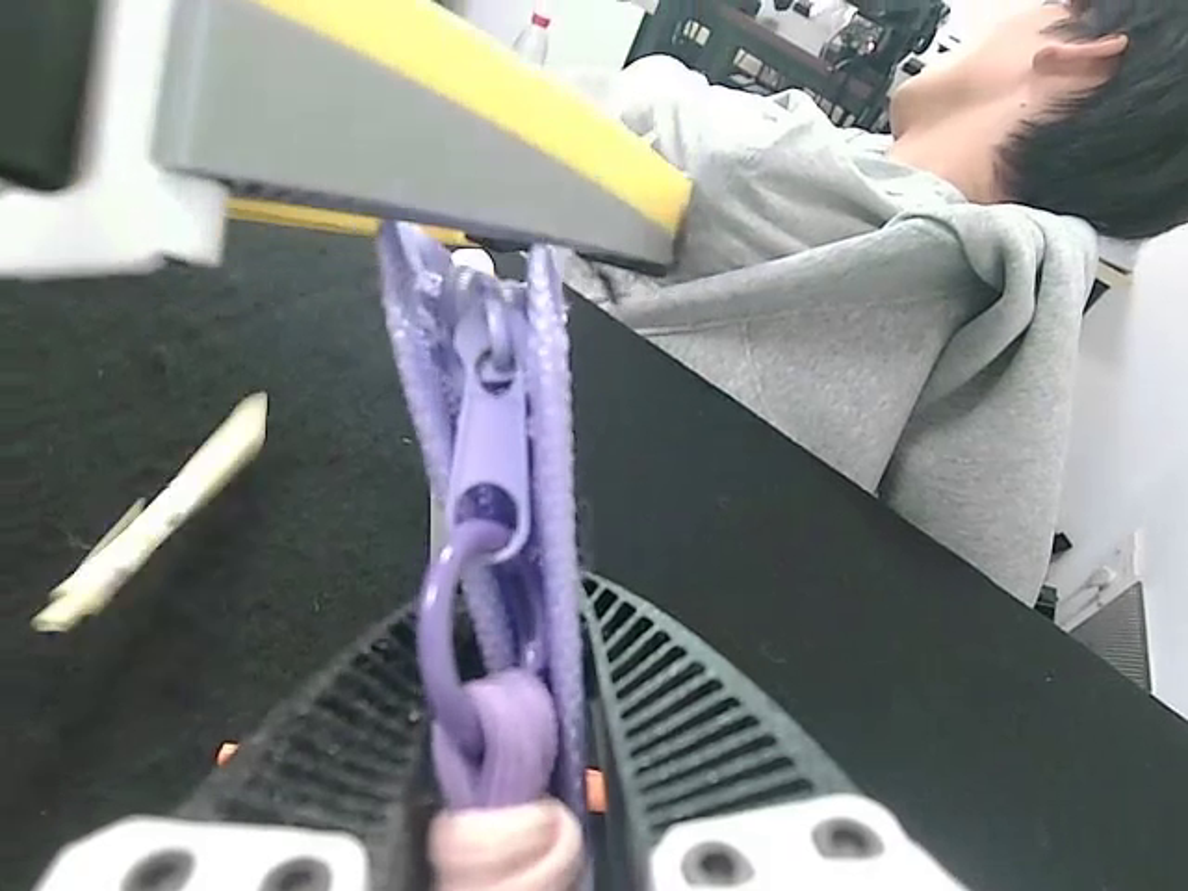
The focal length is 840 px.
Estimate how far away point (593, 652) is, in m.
0.11
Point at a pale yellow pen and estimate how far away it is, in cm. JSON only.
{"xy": [154, 518], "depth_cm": 31.3}
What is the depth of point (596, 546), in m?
0.39
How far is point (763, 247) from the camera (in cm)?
54.9
